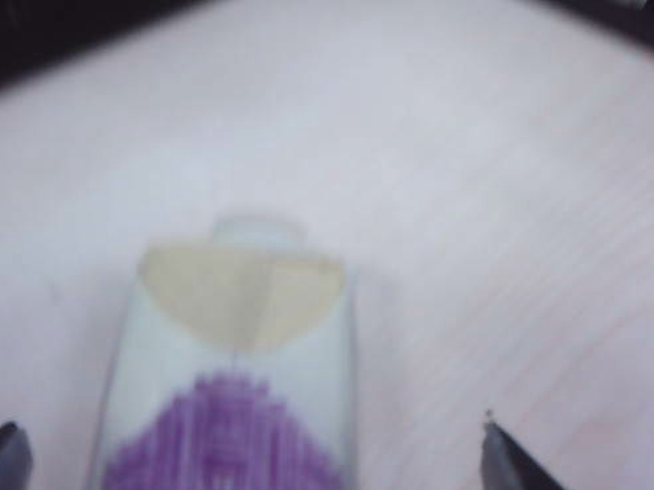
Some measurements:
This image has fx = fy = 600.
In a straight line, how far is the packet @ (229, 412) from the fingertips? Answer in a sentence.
The packet @ (229, 412) lies roughly 2.1 centimetres from the fingertips.
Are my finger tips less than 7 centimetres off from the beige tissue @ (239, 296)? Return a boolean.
True
